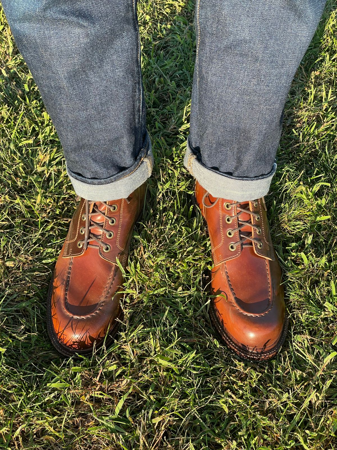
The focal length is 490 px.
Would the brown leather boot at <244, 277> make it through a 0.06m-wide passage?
No
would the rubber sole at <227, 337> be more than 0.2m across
No
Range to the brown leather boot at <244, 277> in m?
Roughly 0.697m.
